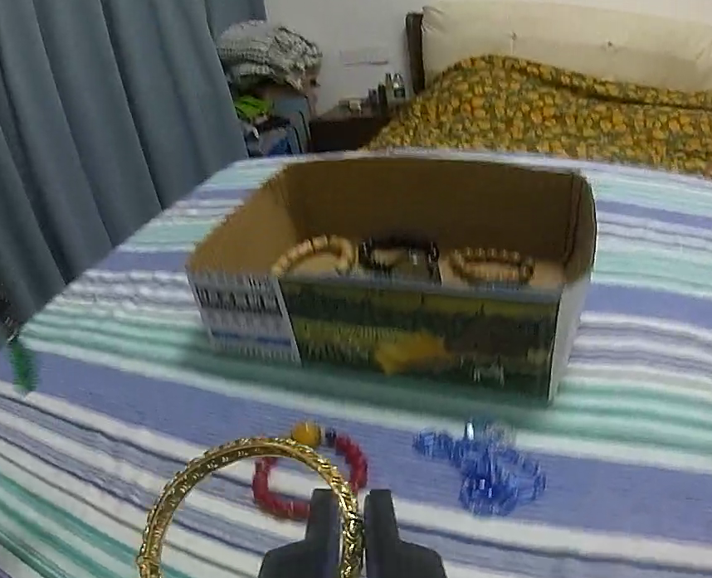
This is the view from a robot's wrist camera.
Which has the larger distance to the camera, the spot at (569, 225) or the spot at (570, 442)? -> The spot at (569, 225)
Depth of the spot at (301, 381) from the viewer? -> 37 cm
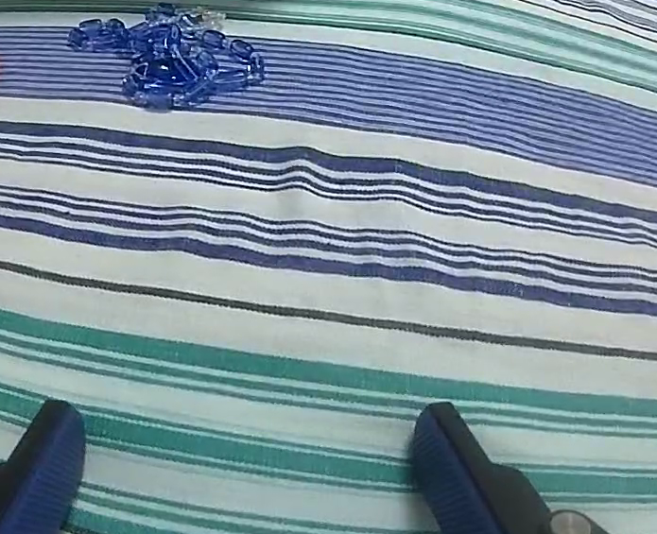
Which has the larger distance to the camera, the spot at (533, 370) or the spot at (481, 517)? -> The spot at (533, 370)
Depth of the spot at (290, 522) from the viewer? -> 11 cm
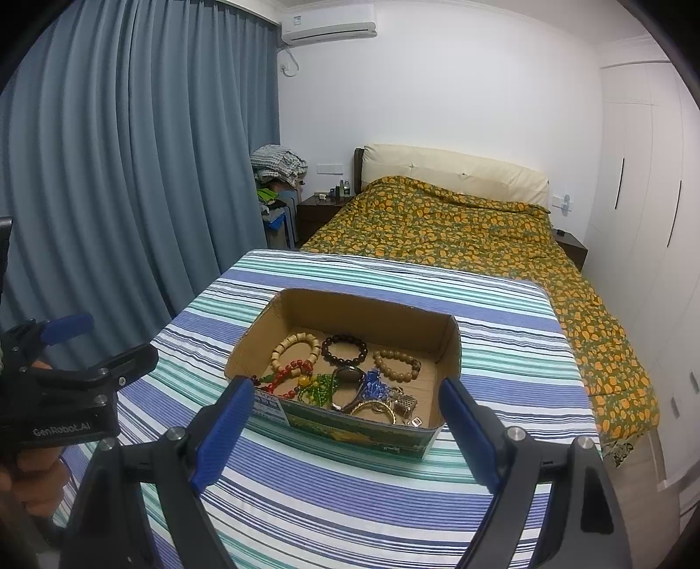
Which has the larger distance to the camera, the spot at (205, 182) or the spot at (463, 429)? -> The spot at (205, 182)
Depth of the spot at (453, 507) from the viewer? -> 23 cm
